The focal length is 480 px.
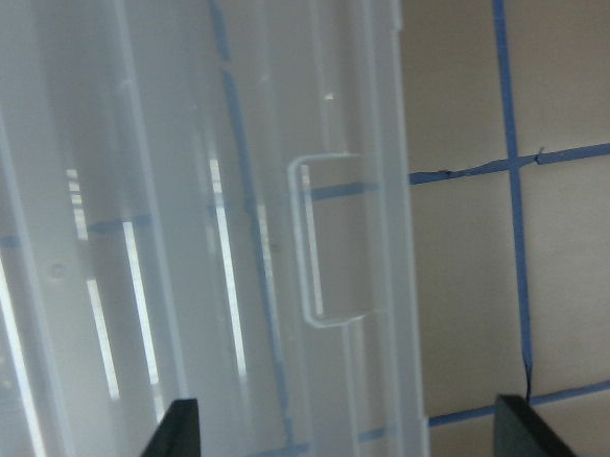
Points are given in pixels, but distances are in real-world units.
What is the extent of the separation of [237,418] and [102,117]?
0.951 feet

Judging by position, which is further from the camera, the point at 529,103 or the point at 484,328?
the point at 484,328

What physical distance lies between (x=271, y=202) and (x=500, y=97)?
0.22 metres

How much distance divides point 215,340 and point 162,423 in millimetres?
310

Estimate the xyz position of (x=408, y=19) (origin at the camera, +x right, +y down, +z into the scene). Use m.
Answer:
(0.087, -0.176, 0.404)

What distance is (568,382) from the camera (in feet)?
1.56

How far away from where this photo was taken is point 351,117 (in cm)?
41.3

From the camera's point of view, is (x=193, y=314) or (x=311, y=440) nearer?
(x=193, y=314)

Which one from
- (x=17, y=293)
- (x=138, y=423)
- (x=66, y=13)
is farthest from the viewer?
(x=138, y=423)

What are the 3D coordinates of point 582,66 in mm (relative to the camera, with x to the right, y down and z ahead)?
(247, -145, 426)

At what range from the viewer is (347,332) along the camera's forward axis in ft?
1.46

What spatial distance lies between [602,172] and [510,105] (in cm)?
11.2

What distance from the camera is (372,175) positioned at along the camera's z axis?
1.388 ft

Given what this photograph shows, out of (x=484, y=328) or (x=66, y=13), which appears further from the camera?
(x=484, y=328)

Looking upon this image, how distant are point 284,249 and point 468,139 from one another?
190 mm

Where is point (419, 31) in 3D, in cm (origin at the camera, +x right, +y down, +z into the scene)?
(9.7, -16.6, 40.7)

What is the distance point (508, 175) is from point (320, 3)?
22.3 centimetres

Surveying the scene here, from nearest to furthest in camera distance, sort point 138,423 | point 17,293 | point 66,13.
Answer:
point 66,13 → point 17,293 → point 138,423

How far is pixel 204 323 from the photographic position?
429 mm

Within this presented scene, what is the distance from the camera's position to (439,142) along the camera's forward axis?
0.42 metres

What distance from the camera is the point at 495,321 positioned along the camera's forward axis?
45.8 centimetres

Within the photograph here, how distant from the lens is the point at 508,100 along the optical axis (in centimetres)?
42.4

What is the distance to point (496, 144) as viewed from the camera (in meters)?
0.43
